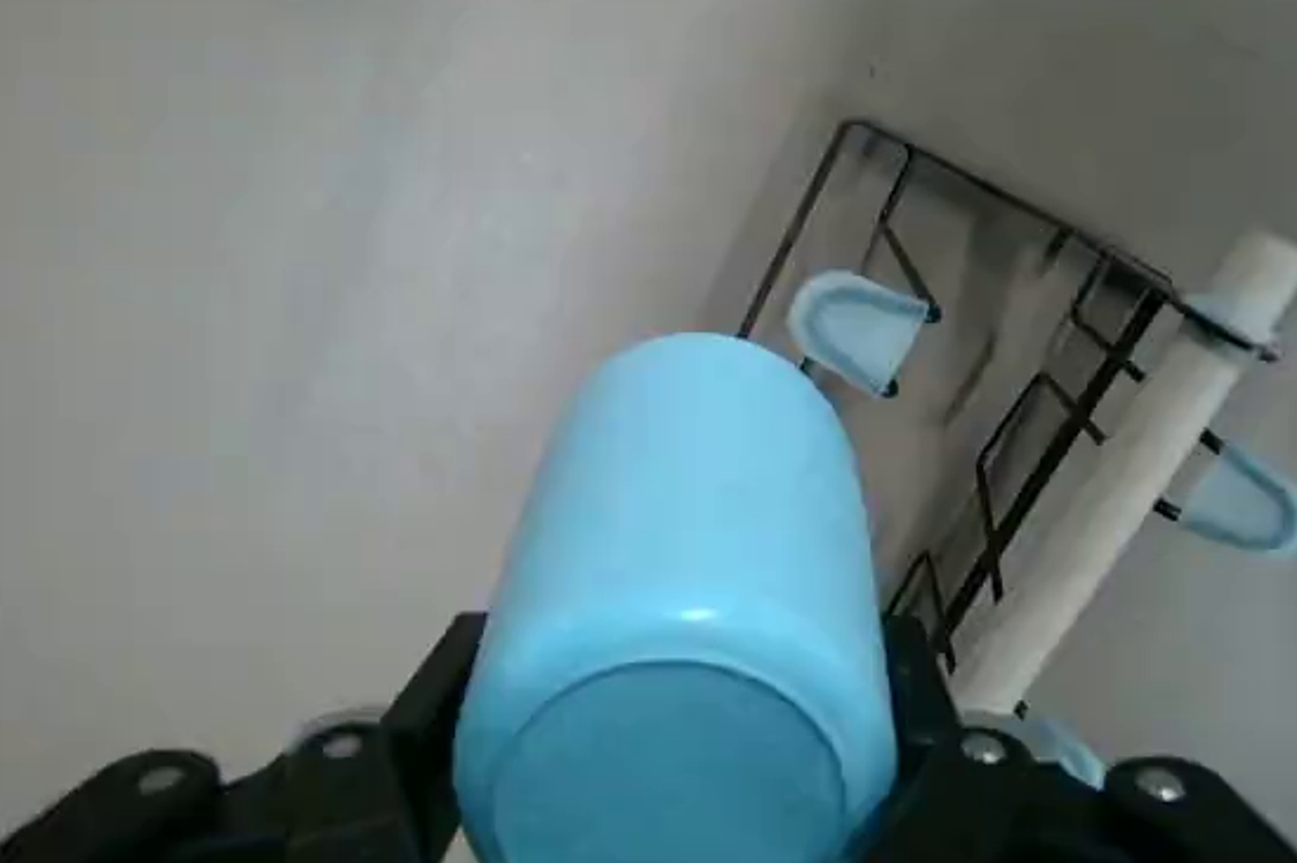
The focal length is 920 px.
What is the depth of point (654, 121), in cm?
32.5
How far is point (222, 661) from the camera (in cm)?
38.5
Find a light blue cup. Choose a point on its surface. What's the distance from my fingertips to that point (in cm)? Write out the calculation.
Where the fingertips would meet: pixel (693, 651), depth ≈ 15.6 cm
Light blue cup: pixel (677, 741), depth ≈ 10.8 cm
Forward = object depth - fingertip depth = 10.8 - 15.6 = -4.8 cm
Right of the fingertips ≈ 0.1 cm
Down from the fingertips ≈ -0.5 cm
Straight-line distance = sqrt(forward^2 + right^2 + down^2) = sqrt((-4.8)^2 + 0.1^2 + (-0.5)^2) = 4.8 cm
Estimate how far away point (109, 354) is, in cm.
34.9
